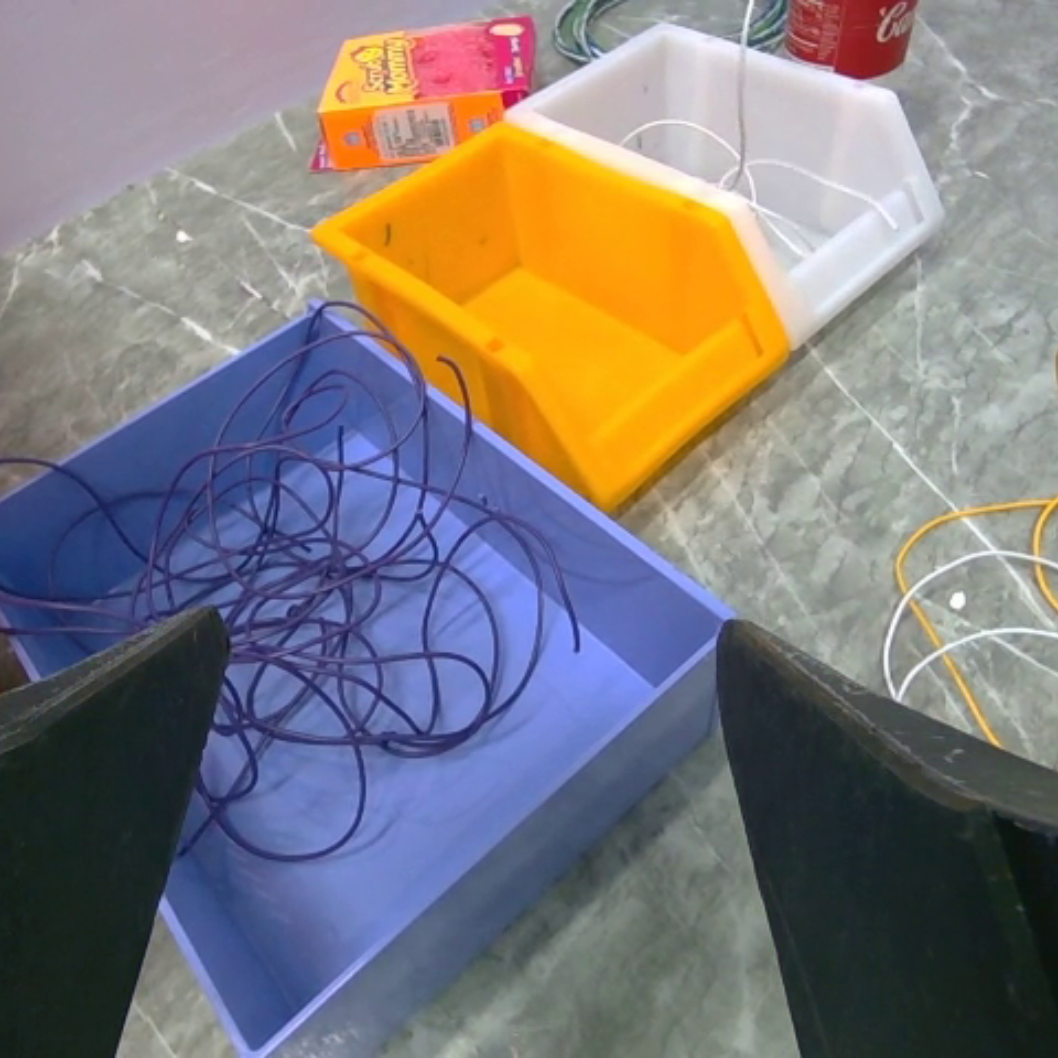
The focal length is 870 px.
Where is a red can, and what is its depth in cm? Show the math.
Location: (858, 38)
Endpoints: (787, 39), (909, 39)
Size in pixels = 909 − 787 = 122 px
Real size ≈ 6.1 cm
Distance from the camera = focal length × real size ÷ size in pixels = 870 × 6.1 ÷ 122 = 43.5 cm
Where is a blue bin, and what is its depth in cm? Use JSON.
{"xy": [314, 957], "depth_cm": 27.0}
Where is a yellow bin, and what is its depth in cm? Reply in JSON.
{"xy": [602, 314], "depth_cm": 44.3}
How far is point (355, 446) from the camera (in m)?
0.404
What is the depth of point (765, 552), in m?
0.346
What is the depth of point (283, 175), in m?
0.577
